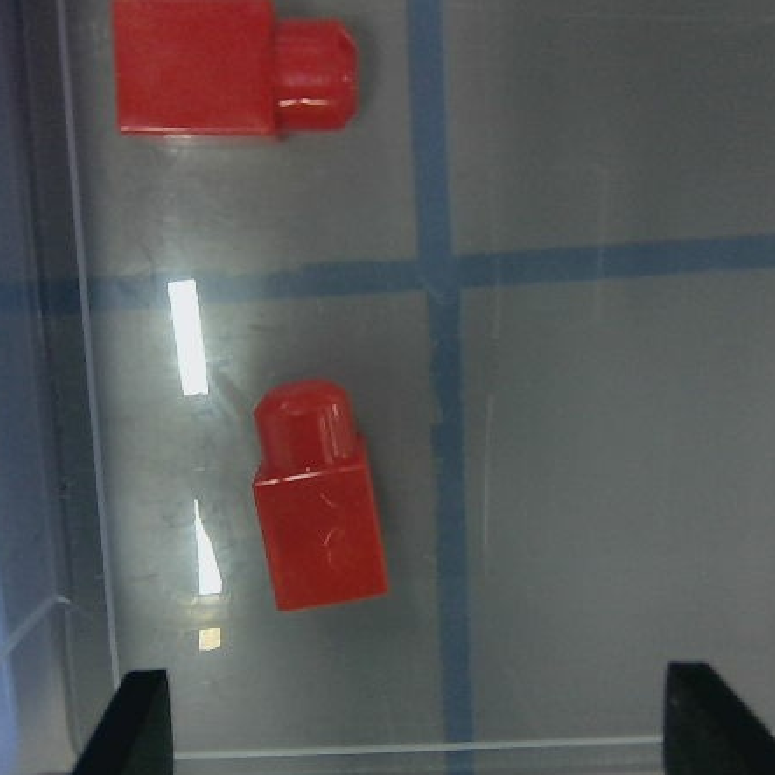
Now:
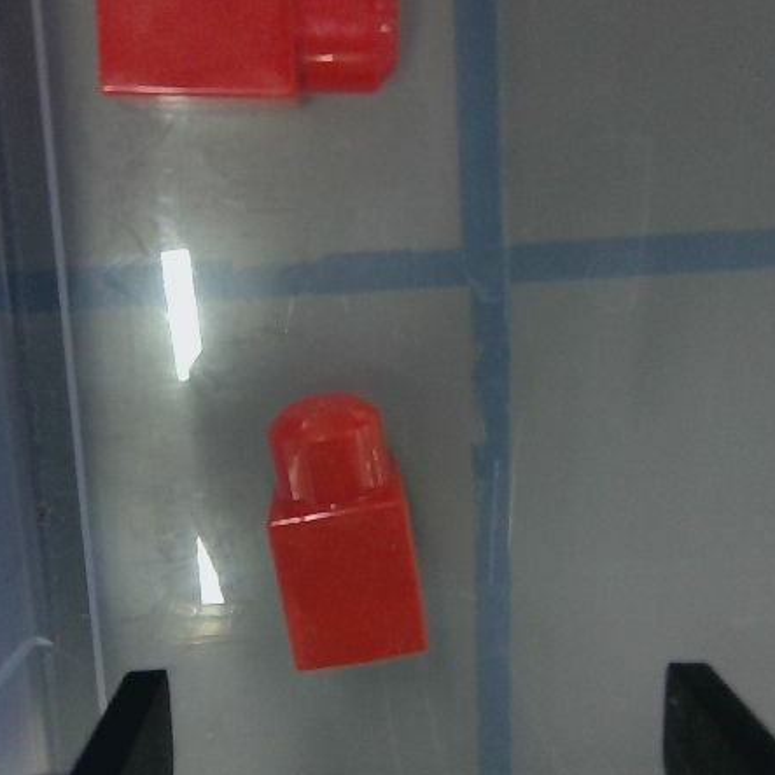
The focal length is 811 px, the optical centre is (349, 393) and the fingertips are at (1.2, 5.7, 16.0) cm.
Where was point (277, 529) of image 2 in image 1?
[260, 488]
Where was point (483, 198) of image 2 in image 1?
[436, 216]
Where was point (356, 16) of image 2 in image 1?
[321, 70]
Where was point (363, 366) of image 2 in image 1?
[335, 358]
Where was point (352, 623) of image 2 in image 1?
[323, 567]
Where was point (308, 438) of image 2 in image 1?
[286, 413]
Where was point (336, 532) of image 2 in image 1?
[310, 491]
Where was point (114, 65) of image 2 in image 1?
[128, 110]
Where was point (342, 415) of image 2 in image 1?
[314, 394]
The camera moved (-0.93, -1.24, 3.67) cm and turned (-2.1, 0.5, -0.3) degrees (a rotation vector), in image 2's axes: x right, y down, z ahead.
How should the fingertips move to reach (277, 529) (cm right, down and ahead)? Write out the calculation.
Match in image 1: (260, 488)
Lens distortion: small
With the camera's turn undone = (260, 488) rotated by (2.1, -0.5, 0.3) degrees = (253, 458)
Parallax in y = 458 - 529 = -71 px
Pixels from centre = 458 - 393 = 65 px
Depth = (focal length * move down - pixels from centre * move ahead) / parallax = (811 * (-1.24) - 65 * 3.67) / (-71) = (-1005.64 - 238.55) / (-71) = -1244.19 / (-71) = 17.5 cm
Right of the camera = (x - centre x) * depth / focal length = (277 - 349) * 17.5 / 811 = -1.6 cm
Down from the camera = (y - centre y) * depth / focal length = (529 - 393) * 17.5 / 811 = 2.9 cm
From the fingertips = (right, down, depth) - fingertips = (-1.6, 2.9, 17.5) - (1.2, 5.7, 16.0) = (-2.8, -2.8, 1.5) cm
Between the fingers? no
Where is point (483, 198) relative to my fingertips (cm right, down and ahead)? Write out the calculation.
Match in image 1: (436, 216)
Lens distortion: small
With the camera's turn undone = (436, 216) rotated by (2.1, -0.5, 0.3) degrees = (431, 185)
Parallax in x = 431 - 483 = -52 px
Pixels from centre = 431 - 349 = 82 px
Depth = (focal length * move right - pixels from centre * move ahead) / parallax = (811 * (-0.93) - 82 * 3.67) / (-52) = (-754.23 - 300.94) / (-52) = -1055.17 / (-52) = 20.3 cm
Right of the camera = (x - centre x) * depth / focal length = (483 - 349) * 20.3 / 811 = 3.4 cm
Down from the camera = (y - centre y) * depth / focal length = (198 - 393) * 20.3 / 811 = -4.9 cm
From the fingertips = (right, down, depth) - fingertips = (3.4, -4.9, 20.3) - (1.2, 5.7, 16.0) = (2.2, -10.6, 4.3) cm
Between the fingers? no
